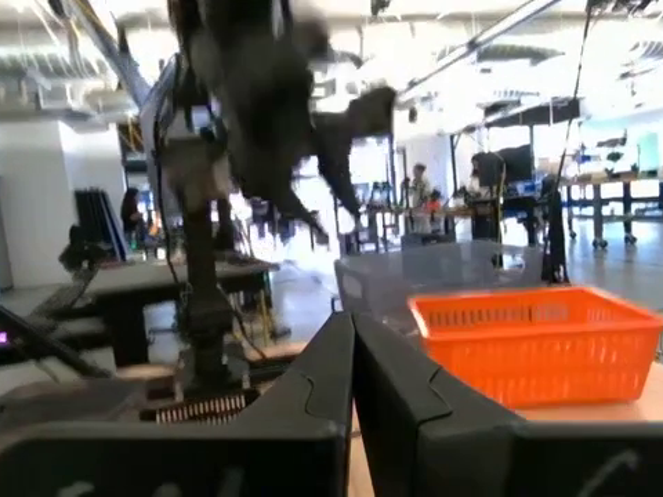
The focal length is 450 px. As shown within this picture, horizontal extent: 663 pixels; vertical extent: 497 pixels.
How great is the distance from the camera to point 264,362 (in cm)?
80.2

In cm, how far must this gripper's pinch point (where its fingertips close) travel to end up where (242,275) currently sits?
105.3

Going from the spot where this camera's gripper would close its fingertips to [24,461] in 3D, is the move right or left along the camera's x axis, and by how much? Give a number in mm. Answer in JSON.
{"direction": "left", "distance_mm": 30}

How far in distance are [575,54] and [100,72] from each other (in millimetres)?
4932

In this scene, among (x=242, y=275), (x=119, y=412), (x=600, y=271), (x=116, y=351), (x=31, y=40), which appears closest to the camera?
(x=119, y=412)

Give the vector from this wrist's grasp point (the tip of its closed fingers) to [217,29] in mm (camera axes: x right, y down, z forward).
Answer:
(-87, -176, 207)

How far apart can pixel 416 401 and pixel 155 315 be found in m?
1.073

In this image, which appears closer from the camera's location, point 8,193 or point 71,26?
point 71,26

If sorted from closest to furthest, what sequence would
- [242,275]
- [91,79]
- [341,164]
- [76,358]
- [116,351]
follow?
[341,164] → [76,358] → [116,351] → [242,275] → [91,79]

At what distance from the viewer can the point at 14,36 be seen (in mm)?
3626

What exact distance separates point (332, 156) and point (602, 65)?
5.845 metres

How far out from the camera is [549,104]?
5.369 meters

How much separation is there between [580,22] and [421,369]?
229.37 inches

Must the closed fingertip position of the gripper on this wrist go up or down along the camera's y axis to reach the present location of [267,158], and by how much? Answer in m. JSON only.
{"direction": "up", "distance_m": 0.081}

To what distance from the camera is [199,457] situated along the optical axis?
3.5 centimetres

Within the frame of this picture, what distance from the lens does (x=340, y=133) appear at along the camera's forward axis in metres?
0.323

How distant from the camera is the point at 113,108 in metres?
4.972

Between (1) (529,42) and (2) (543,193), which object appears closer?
(2) (543,193)

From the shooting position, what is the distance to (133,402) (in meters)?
0.567

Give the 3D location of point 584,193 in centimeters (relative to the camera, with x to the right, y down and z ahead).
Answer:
(310.8, -67.0, 561.1)

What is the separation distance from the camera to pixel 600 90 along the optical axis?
5.284m

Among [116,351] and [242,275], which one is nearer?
[116,351]

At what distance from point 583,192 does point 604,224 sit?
1.533ft

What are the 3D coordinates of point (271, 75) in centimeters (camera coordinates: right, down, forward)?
(-4.0, -11.4, 29.4)

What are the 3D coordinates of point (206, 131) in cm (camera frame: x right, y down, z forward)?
(-16.5, -15.3, 58.2)

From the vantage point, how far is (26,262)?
4755 mm

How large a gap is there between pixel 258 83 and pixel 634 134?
6317 millimetres
